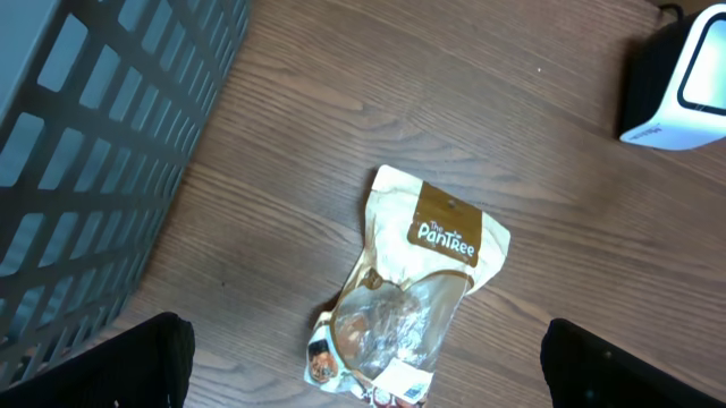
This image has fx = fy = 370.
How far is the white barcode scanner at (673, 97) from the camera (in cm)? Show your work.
Physical span ≈ 13.2 cm
Edges: (673, 23), (673, 150)
Apparent span = 150 - 23 = 127 px
Distance from the camera = focal length * physical span / apparent span = 370 * 13.2 / 127 = 38.5 cm
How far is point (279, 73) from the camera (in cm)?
36.7
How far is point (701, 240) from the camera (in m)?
0.425
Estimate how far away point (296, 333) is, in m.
0.361
